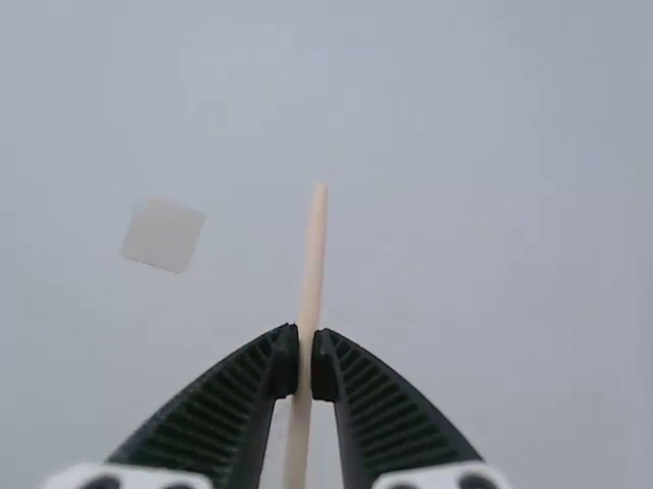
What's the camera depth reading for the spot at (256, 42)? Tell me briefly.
About 444 mm from the camera.

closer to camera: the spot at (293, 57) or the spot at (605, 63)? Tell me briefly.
Closer: the spot at (293, 57)

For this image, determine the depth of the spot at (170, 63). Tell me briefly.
Close to 424 mm.

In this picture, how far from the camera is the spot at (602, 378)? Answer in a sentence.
I'd say 473 mm.

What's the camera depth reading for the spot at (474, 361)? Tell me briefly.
Approximately 444 mm.

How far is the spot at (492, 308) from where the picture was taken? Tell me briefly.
458 mm, roughly.

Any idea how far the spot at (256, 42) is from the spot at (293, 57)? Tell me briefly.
Roughly 37 mm.

